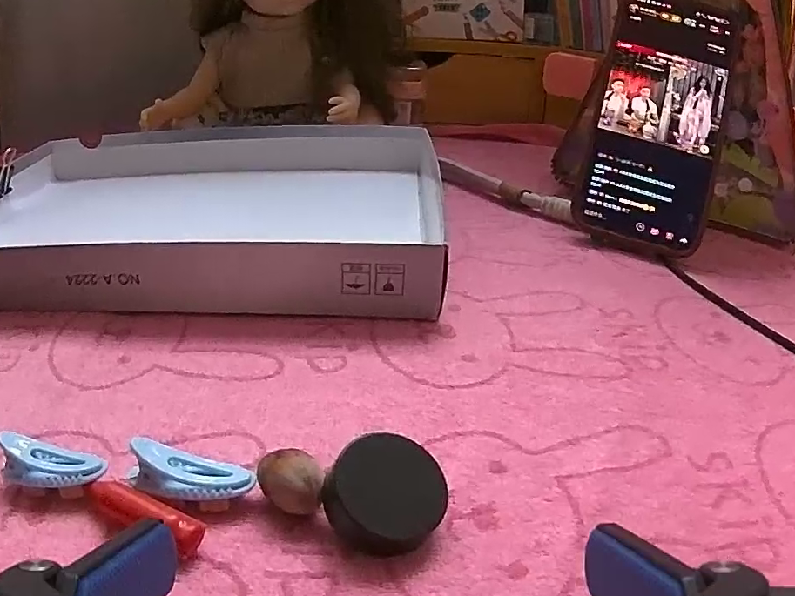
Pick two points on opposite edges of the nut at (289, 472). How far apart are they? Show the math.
Actual span ≈ 1.9 cm
Edge pixels: (283, 513), (294, 448)
Span in pixels = √((294 − 283)² + (513 − 448)²) = 66 px
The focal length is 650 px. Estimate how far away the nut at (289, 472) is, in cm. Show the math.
Distance from the camera = focal length × actual span ÷ span in pixels = 650 × 1.9 ÷ 66 = 18.7 cm
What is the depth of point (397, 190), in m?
0.43
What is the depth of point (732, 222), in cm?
39.8
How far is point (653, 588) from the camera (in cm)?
10.1
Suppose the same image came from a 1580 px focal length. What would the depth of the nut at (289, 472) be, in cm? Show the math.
Distance from the camera = focal length × actual span ÷ span in pixels = 1580 × 1.9 ÷ 66 = 45.5 cm
